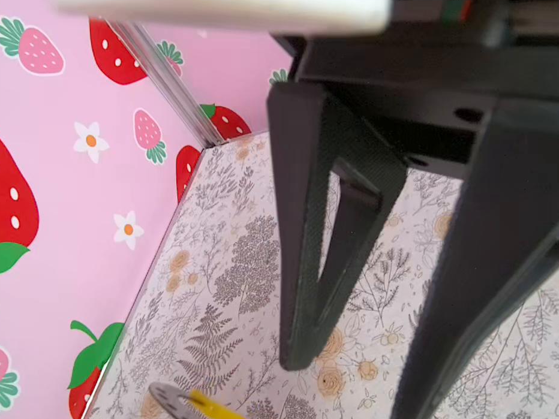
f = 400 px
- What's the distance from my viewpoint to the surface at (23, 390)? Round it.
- 0.50 m
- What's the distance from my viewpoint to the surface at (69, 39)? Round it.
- 0.64 m
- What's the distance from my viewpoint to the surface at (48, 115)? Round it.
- 0.59 m
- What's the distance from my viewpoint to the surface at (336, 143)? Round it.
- 0.11 m
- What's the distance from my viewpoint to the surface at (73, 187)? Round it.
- 0.61 m
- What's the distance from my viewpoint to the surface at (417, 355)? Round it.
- 0.09 m
